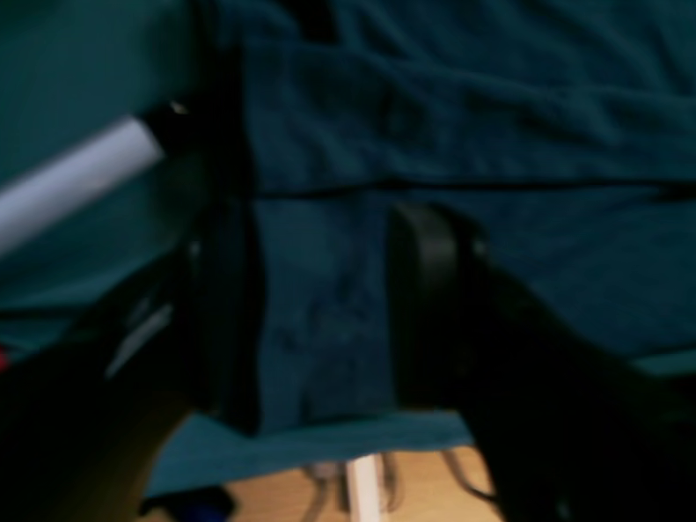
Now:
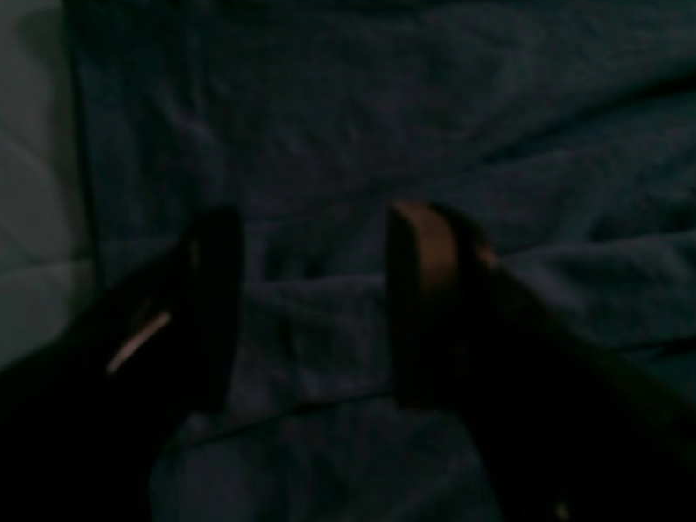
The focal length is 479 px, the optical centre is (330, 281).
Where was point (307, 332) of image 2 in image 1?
[400, 109]
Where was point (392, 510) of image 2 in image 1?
hidden
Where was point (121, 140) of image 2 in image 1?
out of view
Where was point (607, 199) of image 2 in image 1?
[650, 56]
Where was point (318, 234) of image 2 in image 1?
[420, 20]
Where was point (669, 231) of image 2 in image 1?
[687, 96]
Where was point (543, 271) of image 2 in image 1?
[594, 103]
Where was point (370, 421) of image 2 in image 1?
[442, 200]
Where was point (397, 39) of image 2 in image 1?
out of view
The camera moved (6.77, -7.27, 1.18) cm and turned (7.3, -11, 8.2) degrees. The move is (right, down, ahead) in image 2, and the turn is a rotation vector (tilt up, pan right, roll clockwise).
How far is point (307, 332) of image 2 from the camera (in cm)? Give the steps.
Same point in image 1: (400, 109)
Lens distortion: small
Without the rotation = (400, 109) rotated by (-7.3, 11, -8.2) degrees = (471, 155)
Disparity in y = 155 - 332 = -177 px
Pixels from centre = 155 - 281 = -126 px
Depth = (focal length × move down - pixels from centre × move ahead) / disparity = (479 × (-7.27) - (-126) × 1.18) / (-177) = (-3482.33 - (-148.68)) / (-177) = -3333.65 / (-177) = 18.8 cm
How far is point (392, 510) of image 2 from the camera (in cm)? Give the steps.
Same point in image 1: hidden, so can't triangulate
Depth ≈ 18.2 cm
